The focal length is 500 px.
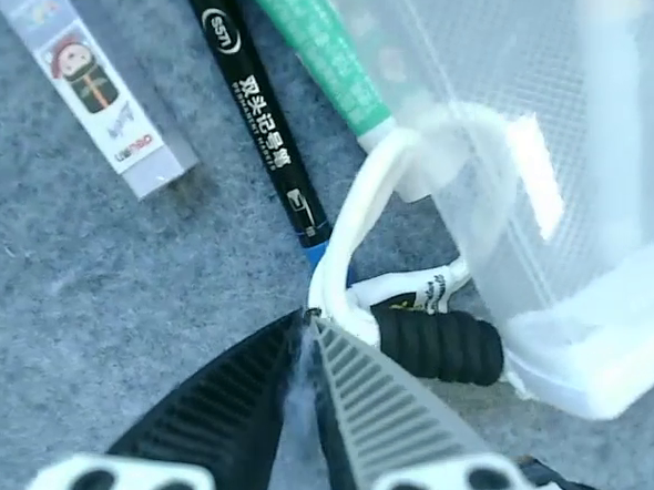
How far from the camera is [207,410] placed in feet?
0.31

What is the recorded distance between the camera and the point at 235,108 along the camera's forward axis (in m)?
0.14

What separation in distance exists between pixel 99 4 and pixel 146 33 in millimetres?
14

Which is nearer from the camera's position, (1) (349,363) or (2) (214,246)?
(1) (349,363)

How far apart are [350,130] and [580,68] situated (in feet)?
0.20

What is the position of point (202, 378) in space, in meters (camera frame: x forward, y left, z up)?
(0.103, 0.026, -0.028)

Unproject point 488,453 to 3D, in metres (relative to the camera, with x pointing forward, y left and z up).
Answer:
(0.080, -0.025, -0.033)

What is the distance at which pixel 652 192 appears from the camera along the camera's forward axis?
139mm

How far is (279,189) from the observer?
13.8 centimetres

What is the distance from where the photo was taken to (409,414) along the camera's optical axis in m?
0.09

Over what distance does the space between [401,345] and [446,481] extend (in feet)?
0.18

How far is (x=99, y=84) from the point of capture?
12.5cm

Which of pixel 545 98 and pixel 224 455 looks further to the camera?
pixel 545 98

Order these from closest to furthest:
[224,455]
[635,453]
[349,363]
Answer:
[224,455], [349,363], [635,453]

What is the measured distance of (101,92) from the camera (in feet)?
0.41

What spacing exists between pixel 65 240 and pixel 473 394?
0.455 feet

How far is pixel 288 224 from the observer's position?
14.9cm
